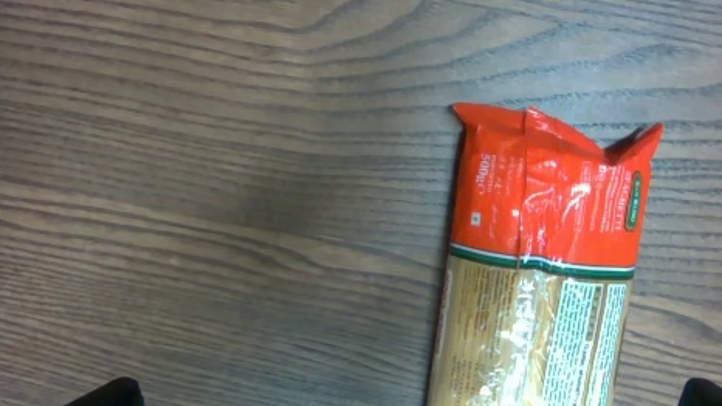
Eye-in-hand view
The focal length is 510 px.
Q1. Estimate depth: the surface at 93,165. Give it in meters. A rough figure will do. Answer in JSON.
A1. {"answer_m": 0.26}

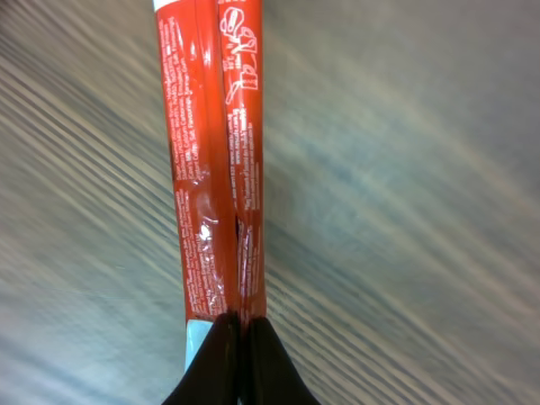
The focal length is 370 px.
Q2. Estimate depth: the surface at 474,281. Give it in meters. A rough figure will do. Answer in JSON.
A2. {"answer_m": 0.15}

